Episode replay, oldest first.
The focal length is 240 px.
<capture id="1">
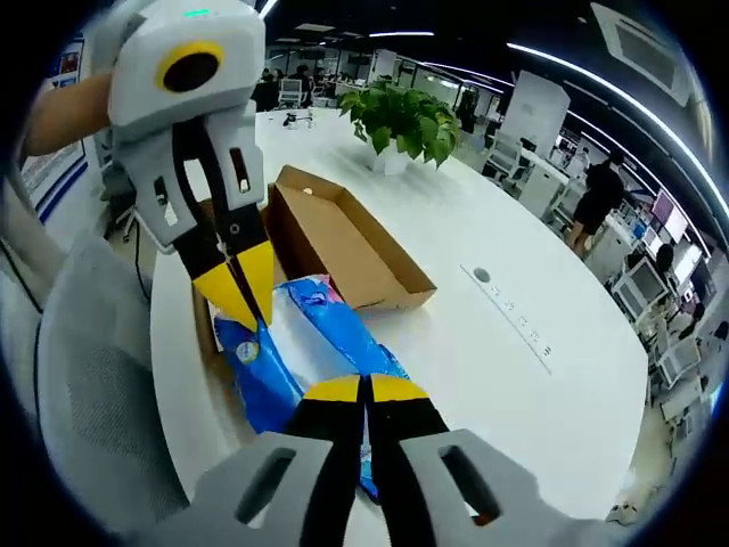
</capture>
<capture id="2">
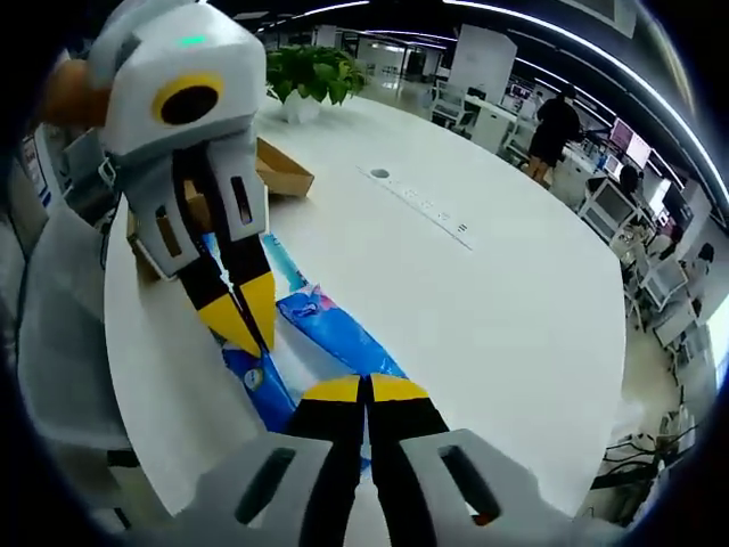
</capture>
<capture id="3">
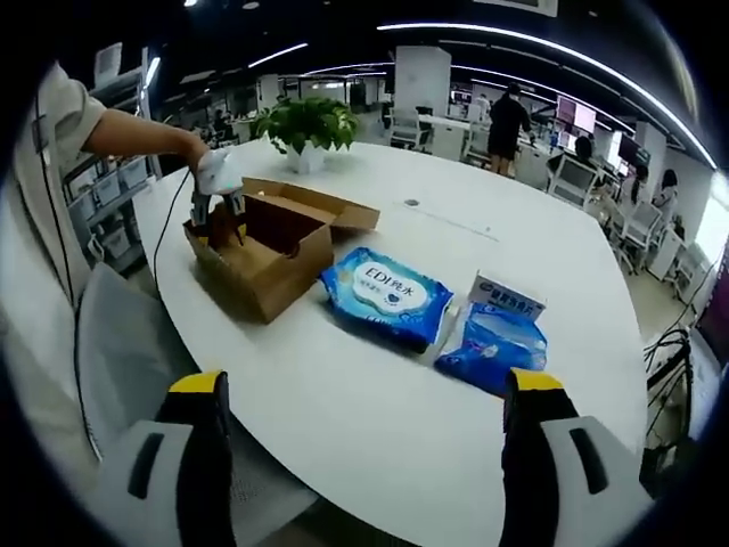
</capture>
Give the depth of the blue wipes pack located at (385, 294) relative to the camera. 32.3 cm
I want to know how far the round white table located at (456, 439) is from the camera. 20.2 cm
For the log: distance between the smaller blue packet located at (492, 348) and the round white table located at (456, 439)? 11.3 cm
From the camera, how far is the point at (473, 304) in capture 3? 29.2 cm
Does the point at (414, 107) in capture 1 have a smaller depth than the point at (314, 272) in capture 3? No
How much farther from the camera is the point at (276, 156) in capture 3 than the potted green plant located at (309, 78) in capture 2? 54.5 cm
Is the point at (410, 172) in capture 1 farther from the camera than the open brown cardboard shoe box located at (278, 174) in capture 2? Yes
